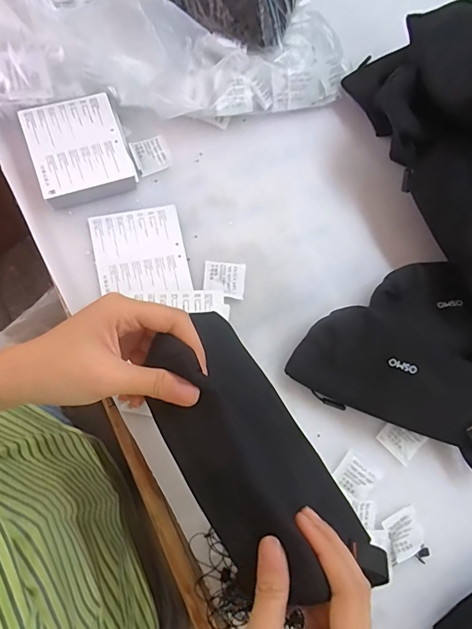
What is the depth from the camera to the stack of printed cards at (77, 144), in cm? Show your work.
Edges: (64, 101), (94, 201)
Real size across the view ≈ 10.8 cm
Size in pixels = √((94 - 64)² + (201 - 101)²) = 104 px
Focal length ≈ 440 px
Depth = focal length × real size / size in pixels = 440 × 10.8 / 104 = 45.7 cm
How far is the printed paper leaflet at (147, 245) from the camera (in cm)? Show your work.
Edges: (94, 261), (184, 247)
Real size across the view ≈ 9.4 cm
Size in pixels = √((184 - 94)² + (261 - 247)²) = 91 px
Depth = focal length × real size / size in pixels = 440 × 9.4 / 91 = 45.5 cm
